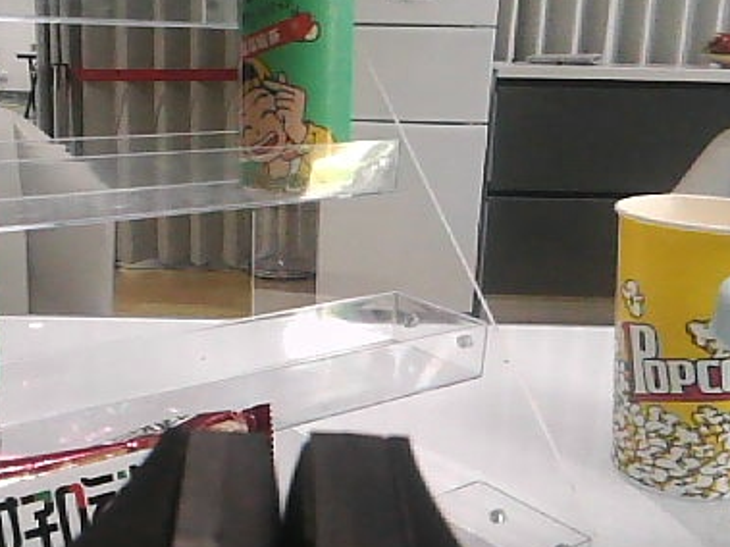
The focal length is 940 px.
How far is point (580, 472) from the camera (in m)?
0.64
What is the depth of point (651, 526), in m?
0.56
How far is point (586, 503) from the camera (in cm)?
59.3
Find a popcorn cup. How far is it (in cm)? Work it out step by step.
Position in the image: (684, 393)
Endpoints: (717, 498), (722, 199)
Apparent size = sqrt((722 - 717)^2 + (498 - 199)^2) = 299 px
True size: about 19.4 cm
Distance = focal length * true size / apparent size = 940 * 19.4 / 299 = 61.0 cm
